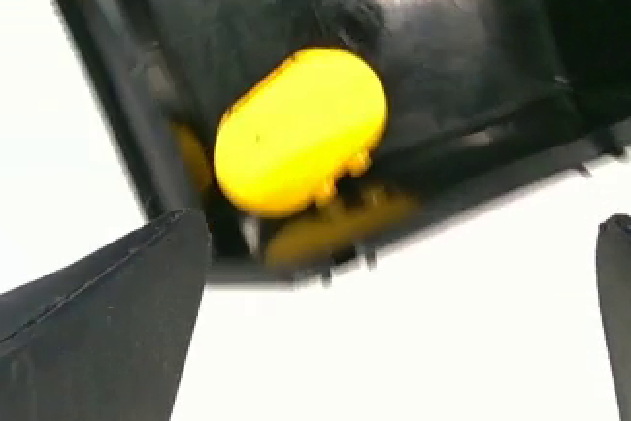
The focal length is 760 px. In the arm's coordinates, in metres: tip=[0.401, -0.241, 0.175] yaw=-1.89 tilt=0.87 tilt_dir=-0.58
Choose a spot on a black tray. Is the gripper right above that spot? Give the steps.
Black tray: at (523, 57)
Going straight down, the gripper lands at: (309, 173)
Error right in the picture ≈ 0.090 m
Error up in the picture ≈ 0.042 m
Picture right, in the arm's axes = (cos(yaw), sin(yaw)) = (cos(-1.89), sin(-1.89)) = (-0.314, -0.949)
Picture up, in the arm's axes = (-sin(yaw), cos(yaw)) = (0.949, -0.314)
Move = error right · picture right + error up · picture up = 0.090 · (-0.314, -0.949) + 0.042 · (0.949, -0.314) = (0.012, -0.099) m
Target = tip + move = (0.401, -0.241) + (0.012, -0.099) = (0.413, -0.340) m
Distance to move = √(0.012² + (-0.099)²) = 0.100 m
Lined up (within 0.02 m)? 0.100 ≥ 0.02, so no
